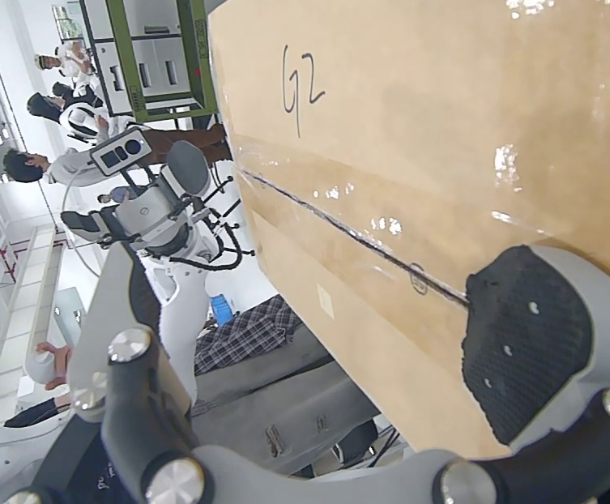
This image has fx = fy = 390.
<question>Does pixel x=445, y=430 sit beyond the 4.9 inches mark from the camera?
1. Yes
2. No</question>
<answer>1. Yes</answer>
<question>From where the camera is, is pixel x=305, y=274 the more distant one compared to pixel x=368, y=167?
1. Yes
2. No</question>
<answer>1. Yes</answer>
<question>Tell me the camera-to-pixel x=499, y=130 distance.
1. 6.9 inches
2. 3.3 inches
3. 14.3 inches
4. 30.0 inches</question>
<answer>2. 3.3 inches</answer>
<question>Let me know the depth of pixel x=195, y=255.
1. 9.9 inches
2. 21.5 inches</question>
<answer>2. 21.5 inches</answer>
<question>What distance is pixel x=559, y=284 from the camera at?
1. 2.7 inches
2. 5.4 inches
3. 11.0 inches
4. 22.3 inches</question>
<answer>1. 2.7 inches</answer>
